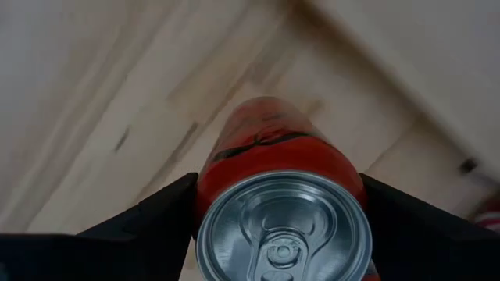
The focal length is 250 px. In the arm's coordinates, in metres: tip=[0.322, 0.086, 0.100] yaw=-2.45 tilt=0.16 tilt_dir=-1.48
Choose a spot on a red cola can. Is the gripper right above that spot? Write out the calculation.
Red cola can: pixel (283, 231)
Going straight down, the gripper lands at: (275, 186)
Error right in the image ≈ -0.004 m
Error up in the image ≈ 0.000 m
Image right, in the arm's axes = (cos(yaw), sin(yaw)) = (cos(-2.45), sin(-2.45)) = (-0.770, -0.638)
Image up, in the arm's axes = (-sin(yaw), cos(yaw)) = (0.638, -0.770)
Move = error right × image right + error up × image up = -0.004 × (-0.770, -0.638) + 0.000 × (0.638, -0.770) = (0.003, 0.003) m
Target = tip + move = (0.322, 0.086) + (0.003, 0.003) = (0.325, 0.089) m
Length of the move = √(0.003² + 0.003²) = 0.004 m
Lined up (within 0.02 m)? 0.004 < 0.02, so yes
